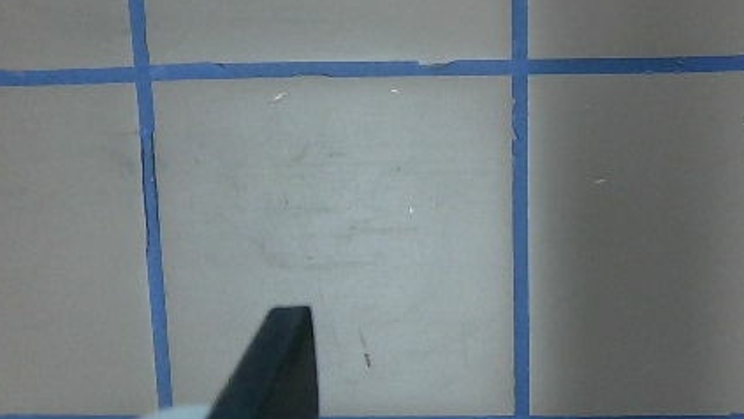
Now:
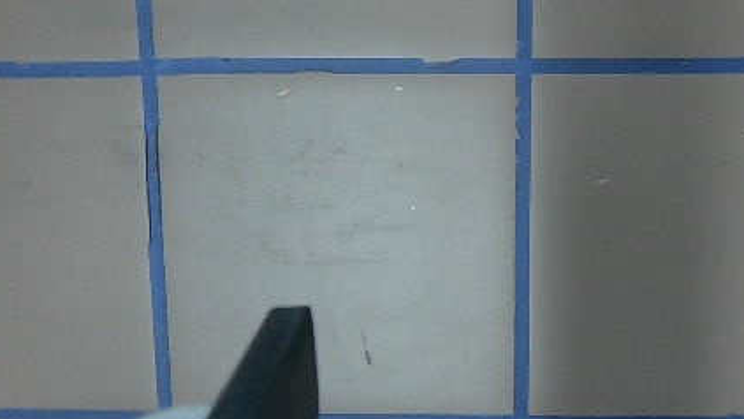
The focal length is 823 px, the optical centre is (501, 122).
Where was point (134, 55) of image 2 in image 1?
[128, 61]
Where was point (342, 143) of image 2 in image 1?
[338, 146]
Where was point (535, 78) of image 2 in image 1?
[531, 79]
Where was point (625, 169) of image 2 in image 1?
[623, 169]
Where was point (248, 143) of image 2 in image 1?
[245, 147]
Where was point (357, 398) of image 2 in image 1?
[358, 400]
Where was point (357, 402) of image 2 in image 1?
[358, 404]
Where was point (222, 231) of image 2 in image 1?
[220, 236]
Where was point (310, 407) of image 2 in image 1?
on the gripper
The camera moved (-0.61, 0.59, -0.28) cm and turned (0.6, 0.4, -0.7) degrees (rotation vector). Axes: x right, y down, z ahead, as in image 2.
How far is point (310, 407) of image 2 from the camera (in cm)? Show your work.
Match in image 1: it moves with the camera, so can't triangulate
Depth by eye ≈ 14.1 cm
